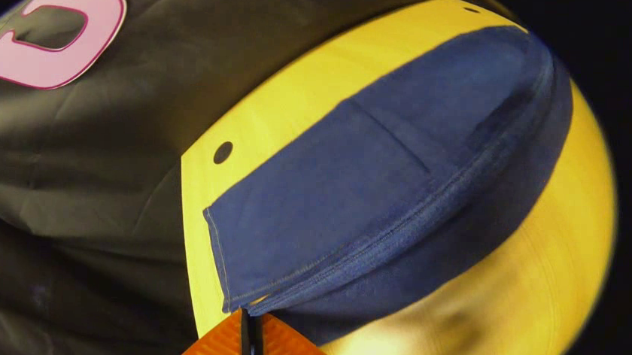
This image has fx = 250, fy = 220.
Pixel (x=127, y=101) or pixel (x=103, y=195), farther from camera? -> Pixel (x=103, y=195).
how far pixel (x=127, y=101) from pixel (x=143, y=128) -> 4 in.
Distance from pixel (x=132, y=147) to pixel (x=295, y=41)? -> 22 in.
I'd like the distance from the camera to pixel (x=295, y=41). -> 21 in.
Roughly how far is pixel (x=132, y=116) from pixel (x=103, y=195) in the actual scene? -> 14 in.
Pixel (x=132, y=116) is how far from the camera? -> 19 in.
